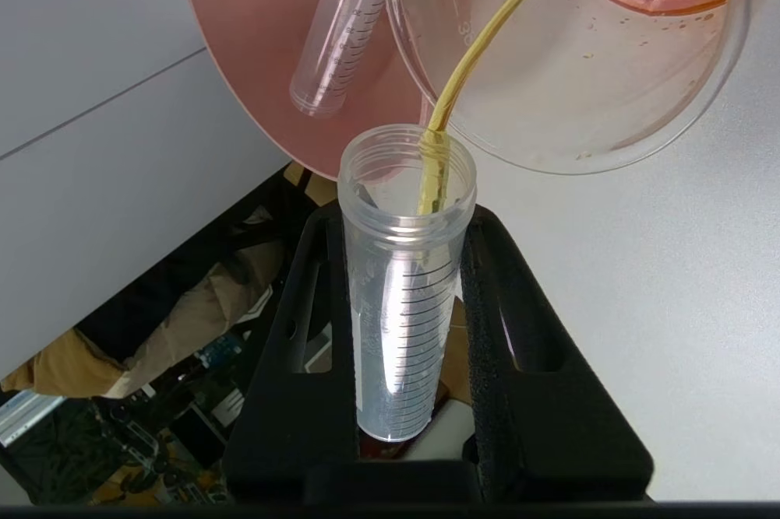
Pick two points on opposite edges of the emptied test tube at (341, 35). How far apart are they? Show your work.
True size ≈ 3.0 cm
Opposite edges: (311, 25), (366, 44)
Size in pixels = √((366 - 311)² + (44 - 25)²) = 58 px
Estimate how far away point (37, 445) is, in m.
2.501
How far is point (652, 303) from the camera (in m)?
0.275
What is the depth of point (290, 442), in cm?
7.1
